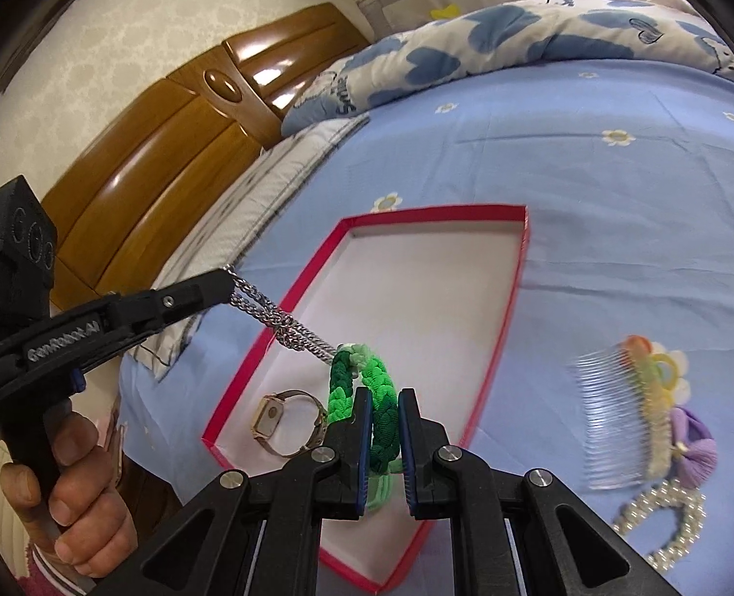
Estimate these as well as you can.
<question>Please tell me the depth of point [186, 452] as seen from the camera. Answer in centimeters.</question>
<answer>The camera is 26.8 cm from point [186, 452].</answer>
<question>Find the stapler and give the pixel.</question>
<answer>I can't tell, because I don't see any stapler.</answer>
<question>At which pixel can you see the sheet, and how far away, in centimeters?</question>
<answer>[594, 190], 20.7 cm</answer>
